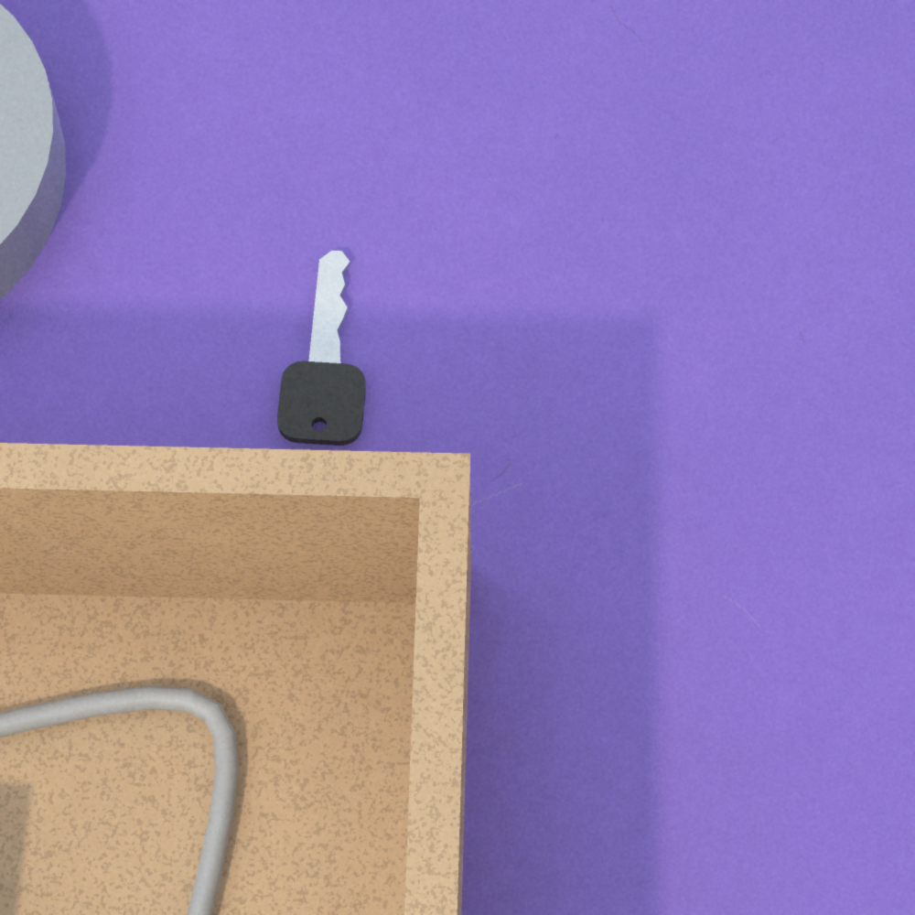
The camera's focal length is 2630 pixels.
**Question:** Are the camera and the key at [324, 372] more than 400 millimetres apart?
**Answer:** yes

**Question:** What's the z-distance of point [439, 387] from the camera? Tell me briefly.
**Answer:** Approximately 702 millimetres.

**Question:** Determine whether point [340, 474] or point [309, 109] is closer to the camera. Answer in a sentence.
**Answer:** Point [340, 474] sits closer.

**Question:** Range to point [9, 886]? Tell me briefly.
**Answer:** Estimated at 647 millimetres.

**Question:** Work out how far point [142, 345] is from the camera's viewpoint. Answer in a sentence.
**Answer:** The camera is 708 millimetres from point [142, 345].

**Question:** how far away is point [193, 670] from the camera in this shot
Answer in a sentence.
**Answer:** It's 669 millimetres away.

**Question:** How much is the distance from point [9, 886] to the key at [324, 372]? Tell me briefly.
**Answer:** About 158 millimetres.

